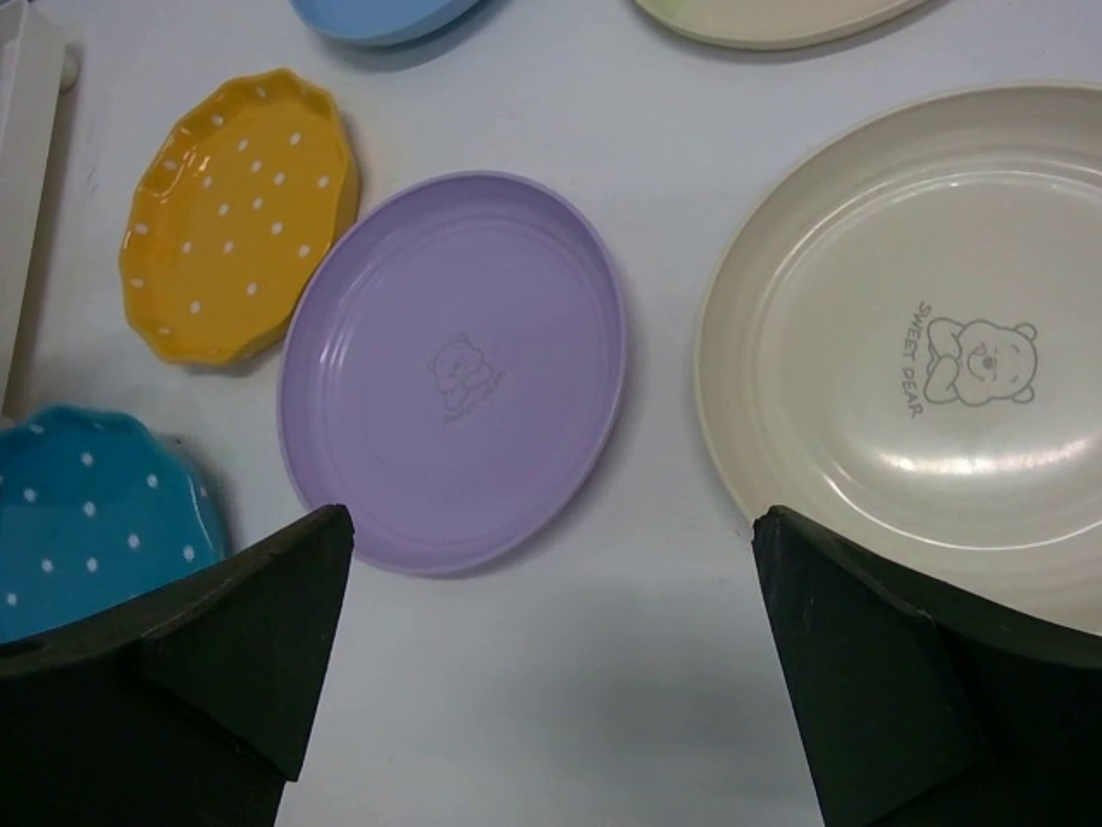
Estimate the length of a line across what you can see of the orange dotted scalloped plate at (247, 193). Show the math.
Physical span: about 19.0 cm
Edges: (154, 351), (316, 88)
Span in the image = sqrt((316 - 154)^2 + (351 - 88)^2) = 309 px
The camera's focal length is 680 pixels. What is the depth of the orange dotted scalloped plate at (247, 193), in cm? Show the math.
Depth = focal length * physical span / span in the image = 680 * 19.0 / 309 = 41.8 cm
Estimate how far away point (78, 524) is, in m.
0.404
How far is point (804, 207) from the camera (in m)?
0.273
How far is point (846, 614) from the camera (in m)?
0.103
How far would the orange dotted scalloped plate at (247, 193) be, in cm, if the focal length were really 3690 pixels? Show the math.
Depth = focal length * physical span / span in the image = 3690 * 19.0 / 309 = 226.9 cm
